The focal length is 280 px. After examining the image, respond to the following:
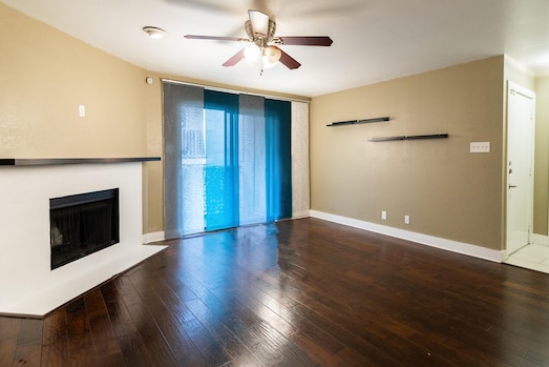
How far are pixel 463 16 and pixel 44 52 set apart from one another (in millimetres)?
3804

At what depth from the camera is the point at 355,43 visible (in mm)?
2832

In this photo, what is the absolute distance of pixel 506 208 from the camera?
10.4 ft

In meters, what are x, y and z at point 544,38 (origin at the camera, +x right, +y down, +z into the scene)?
(2.73, -1.46, 2.50)

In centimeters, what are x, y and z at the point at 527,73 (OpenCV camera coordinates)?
(356, -155, 352)

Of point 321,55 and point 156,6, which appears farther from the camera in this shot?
point 321,55

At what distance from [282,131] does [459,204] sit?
10.7 ft

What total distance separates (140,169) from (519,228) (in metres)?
5.23

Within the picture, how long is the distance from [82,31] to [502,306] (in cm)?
462

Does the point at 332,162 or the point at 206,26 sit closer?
the point at 206,26

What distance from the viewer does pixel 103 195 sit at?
3.49m

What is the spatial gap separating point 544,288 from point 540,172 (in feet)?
6.98

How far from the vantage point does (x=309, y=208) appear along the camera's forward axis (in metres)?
5.99

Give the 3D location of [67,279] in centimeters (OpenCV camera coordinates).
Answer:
(-205, 94, 303)

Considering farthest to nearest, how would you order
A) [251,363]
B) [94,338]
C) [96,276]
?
[96,276] > [94,338] > [251,363]

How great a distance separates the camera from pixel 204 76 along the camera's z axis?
4.27m

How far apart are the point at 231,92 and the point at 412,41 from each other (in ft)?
9.73

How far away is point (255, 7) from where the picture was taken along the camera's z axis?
218cm

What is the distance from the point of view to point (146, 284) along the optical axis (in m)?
2.95

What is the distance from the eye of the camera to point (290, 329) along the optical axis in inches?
83.2

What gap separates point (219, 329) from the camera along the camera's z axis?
7.08 feet

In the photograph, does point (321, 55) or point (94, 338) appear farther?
point (321, 55)

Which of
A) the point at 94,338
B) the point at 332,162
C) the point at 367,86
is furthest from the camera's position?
the point at 332,162
